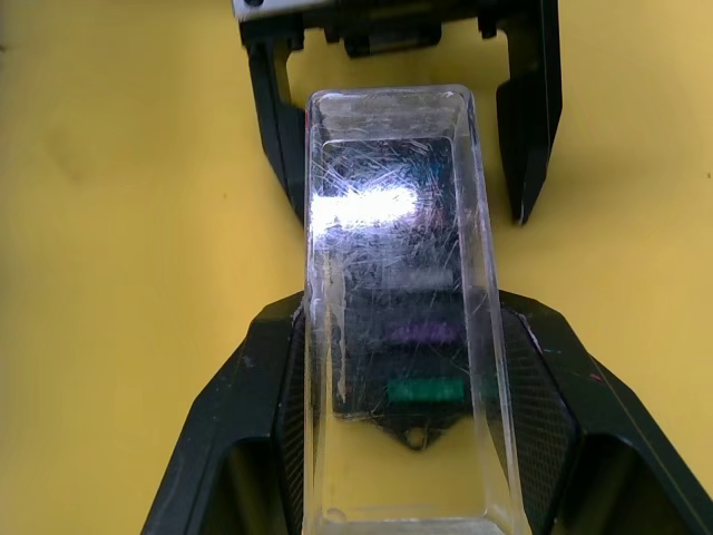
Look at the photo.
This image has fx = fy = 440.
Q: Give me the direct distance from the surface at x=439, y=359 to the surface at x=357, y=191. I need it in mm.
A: Approximately 40 millimeters.
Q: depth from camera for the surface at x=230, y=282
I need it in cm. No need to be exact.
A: Approximately 15 centimeters.
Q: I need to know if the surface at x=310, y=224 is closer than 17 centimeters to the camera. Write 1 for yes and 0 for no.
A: 1
